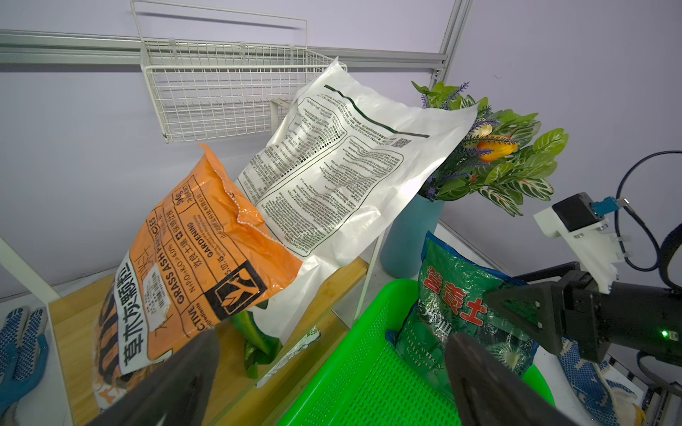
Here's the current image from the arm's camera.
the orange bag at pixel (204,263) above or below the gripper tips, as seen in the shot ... above
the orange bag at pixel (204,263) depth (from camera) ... 6.3in
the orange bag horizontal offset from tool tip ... left: 3.5in
